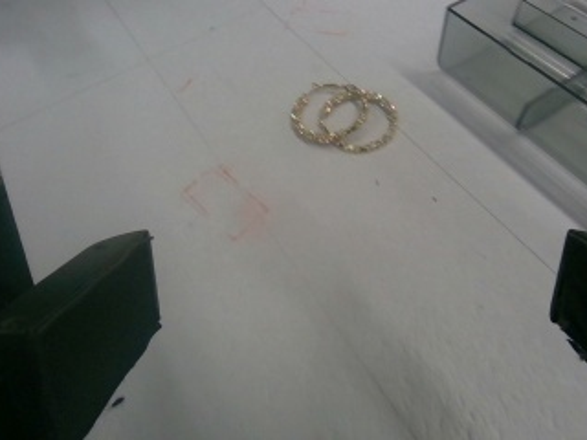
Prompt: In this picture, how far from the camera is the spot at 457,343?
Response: ~15.9 centimeters.

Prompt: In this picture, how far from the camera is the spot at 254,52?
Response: ~26.4 centimeters.

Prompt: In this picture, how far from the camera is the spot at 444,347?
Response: ~15.9 centimeters.

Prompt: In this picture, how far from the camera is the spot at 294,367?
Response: ~16.5 centimeters.

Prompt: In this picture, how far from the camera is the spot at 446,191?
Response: ~19.4 centimeters.

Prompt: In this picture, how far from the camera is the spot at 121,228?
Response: ~21.0 centimeters.

